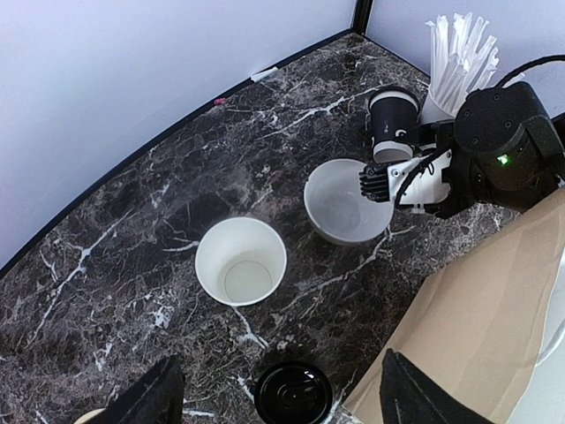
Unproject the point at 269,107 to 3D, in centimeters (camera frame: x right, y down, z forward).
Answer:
(-1.0, -18.9, 52.0)

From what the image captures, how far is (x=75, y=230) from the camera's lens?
1.352ft

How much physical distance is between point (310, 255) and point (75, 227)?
14.55 inches

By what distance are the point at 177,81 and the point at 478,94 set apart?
1.460ft

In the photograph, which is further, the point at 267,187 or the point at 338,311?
the point at 267,187

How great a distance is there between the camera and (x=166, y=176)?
45.5 cm

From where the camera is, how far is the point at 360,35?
64.4 cm

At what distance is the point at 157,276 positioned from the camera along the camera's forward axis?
385mm

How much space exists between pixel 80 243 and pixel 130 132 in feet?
0.653

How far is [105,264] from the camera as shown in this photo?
0.390 meters

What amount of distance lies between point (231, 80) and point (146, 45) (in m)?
0.207

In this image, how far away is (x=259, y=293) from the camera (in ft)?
1.210

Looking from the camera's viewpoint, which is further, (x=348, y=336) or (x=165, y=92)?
(x=165, y=92)

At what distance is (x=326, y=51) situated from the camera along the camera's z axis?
603 millimetres

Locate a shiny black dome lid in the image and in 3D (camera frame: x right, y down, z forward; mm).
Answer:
(293, 393), at (22, 213, 315)

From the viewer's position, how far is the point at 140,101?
434mm

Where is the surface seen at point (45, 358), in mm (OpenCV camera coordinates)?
(-339, 214, 322)

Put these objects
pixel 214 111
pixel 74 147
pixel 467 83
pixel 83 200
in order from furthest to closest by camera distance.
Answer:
pixel 214 111 → pixel 83 200 → pixel 74 147 → pixel 467 83
